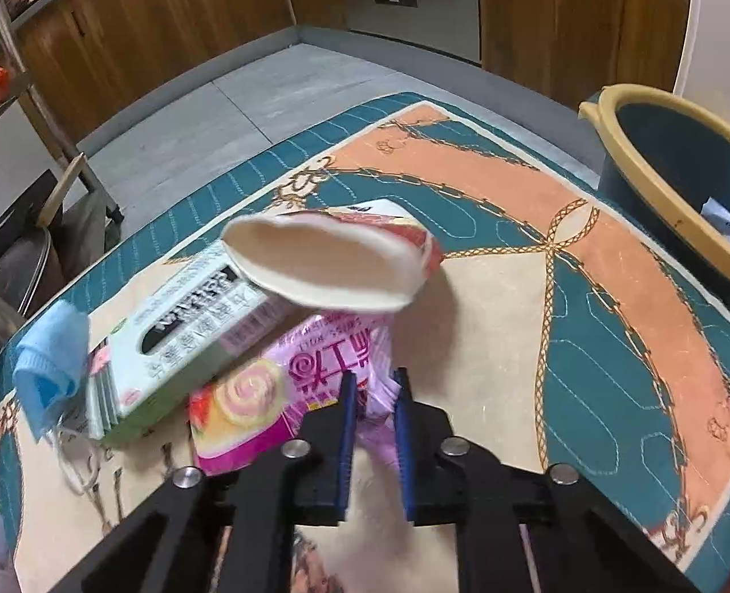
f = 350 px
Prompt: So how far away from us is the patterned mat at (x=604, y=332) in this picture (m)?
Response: About 0.137 meters

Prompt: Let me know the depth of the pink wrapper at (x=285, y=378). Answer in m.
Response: About 0.128 meters

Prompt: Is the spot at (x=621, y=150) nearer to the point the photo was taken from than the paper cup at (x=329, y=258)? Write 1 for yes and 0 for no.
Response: 0

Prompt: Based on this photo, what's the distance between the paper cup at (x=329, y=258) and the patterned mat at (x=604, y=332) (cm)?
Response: About 12.9 centimeters

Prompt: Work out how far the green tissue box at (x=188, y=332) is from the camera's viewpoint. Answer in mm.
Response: About 141 millimeters

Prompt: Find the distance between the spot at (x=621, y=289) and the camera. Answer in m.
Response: About 0.145 meters

